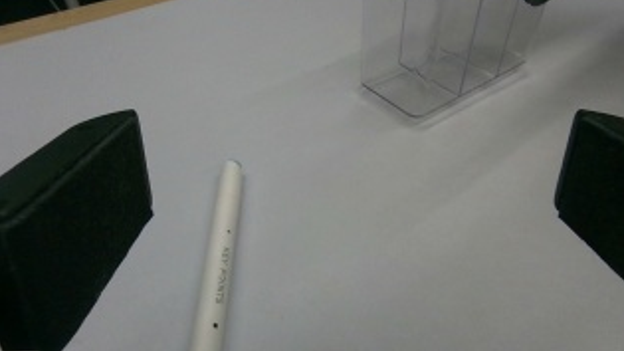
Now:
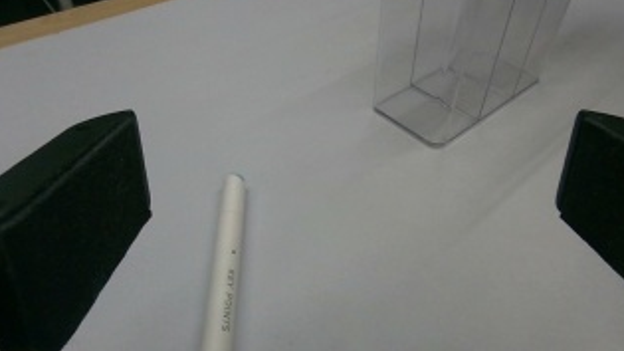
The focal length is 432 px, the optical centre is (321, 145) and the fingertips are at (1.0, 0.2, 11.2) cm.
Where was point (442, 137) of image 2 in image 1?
[426, 112]
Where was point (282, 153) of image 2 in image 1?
[276, 138]
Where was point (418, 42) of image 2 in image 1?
[404, 22]
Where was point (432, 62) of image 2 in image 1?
[417, 41]
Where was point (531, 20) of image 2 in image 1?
[509, 1]
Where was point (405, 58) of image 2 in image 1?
[390, 37]
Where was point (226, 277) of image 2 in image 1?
[221, 255]
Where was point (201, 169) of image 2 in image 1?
[199, 157]
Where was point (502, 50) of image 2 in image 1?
[478, 27]
